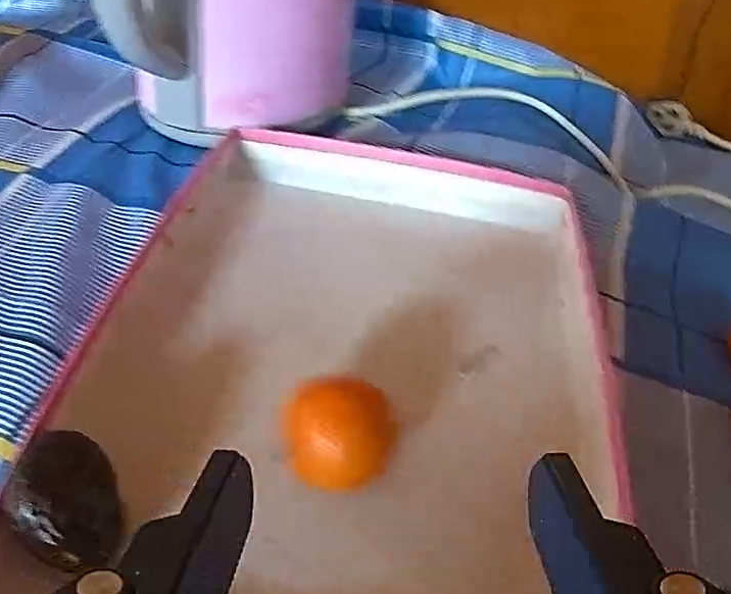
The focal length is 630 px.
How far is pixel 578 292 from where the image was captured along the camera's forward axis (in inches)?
10.43

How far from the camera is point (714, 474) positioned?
0.231 meters

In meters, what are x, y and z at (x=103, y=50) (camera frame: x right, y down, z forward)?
(-0.219, -0.204, 0.460)

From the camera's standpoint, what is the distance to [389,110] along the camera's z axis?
41.7 centimetres

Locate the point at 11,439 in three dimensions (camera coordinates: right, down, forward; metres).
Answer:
(-0.130, 0.052, 0.199)

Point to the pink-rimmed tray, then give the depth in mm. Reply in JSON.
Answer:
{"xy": [570, 243], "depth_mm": 289}

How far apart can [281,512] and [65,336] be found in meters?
0.119

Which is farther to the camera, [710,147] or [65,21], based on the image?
[65,21]

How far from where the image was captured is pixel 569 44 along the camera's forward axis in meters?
0.483

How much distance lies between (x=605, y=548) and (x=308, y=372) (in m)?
0.171

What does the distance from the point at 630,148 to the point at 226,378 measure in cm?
35.5

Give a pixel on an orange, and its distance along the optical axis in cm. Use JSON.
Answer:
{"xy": [340, 431], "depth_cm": 18.3}

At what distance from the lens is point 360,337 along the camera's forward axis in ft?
0.856

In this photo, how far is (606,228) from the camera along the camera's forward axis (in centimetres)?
34.1

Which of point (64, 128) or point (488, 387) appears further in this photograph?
point (64, 128)

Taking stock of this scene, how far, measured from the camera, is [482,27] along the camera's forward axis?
0.482m

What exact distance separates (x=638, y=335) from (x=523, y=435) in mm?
101

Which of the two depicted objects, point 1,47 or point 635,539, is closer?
point 635,539

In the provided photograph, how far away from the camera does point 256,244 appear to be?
0.298 meters
